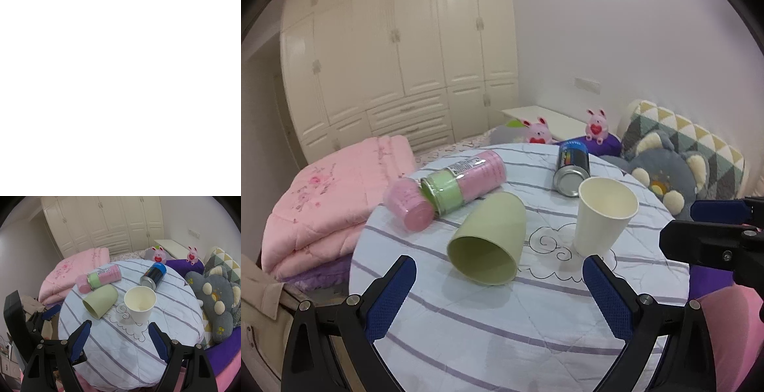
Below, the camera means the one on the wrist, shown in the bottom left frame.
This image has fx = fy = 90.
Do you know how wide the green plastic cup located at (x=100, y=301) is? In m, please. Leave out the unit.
0.073
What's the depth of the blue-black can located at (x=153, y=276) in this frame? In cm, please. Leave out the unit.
28.1
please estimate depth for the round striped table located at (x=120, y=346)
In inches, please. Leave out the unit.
8.6
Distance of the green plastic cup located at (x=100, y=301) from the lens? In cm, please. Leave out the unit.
26.2
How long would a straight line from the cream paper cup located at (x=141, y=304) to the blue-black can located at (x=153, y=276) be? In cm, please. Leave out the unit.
10.5
